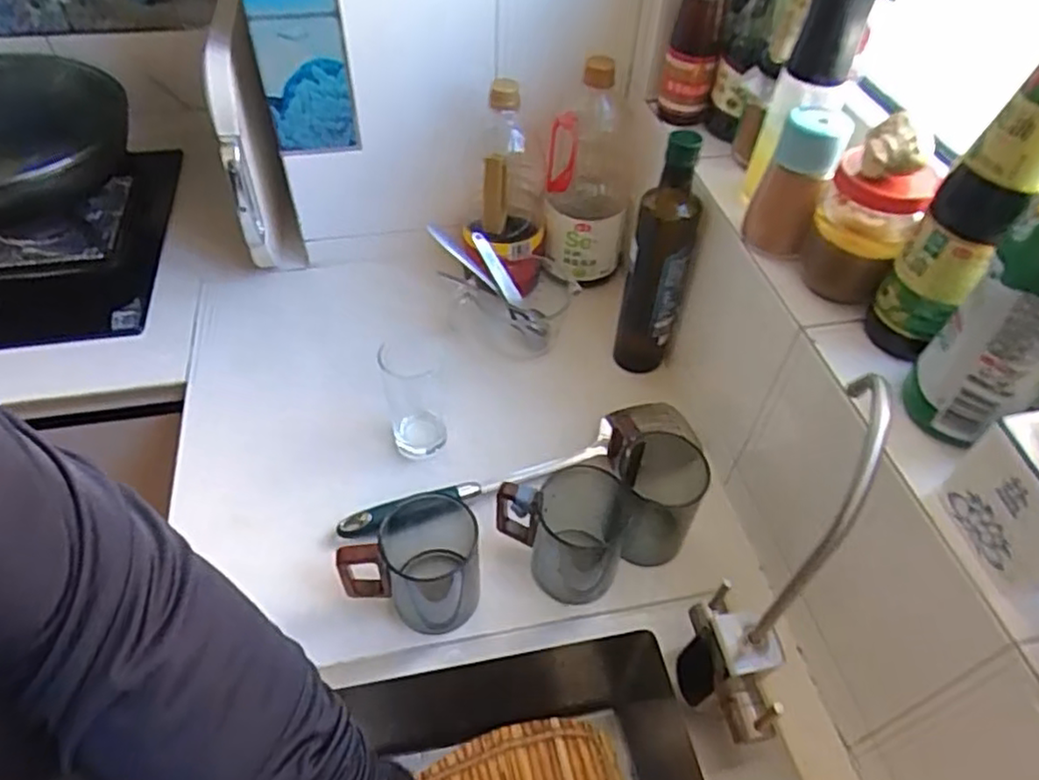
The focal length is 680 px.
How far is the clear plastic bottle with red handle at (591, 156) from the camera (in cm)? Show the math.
Opposite edges: (587, 59), (586, 286)
Real size ≈ 25.4 cm
Size in pixels = √((587 − 586)² + (286 − 59)²) = 227 px
Distance from the camera = focal length × real size ÷ size in pixels = 680 × 25.4 ÷ 227 = 76.1 cm
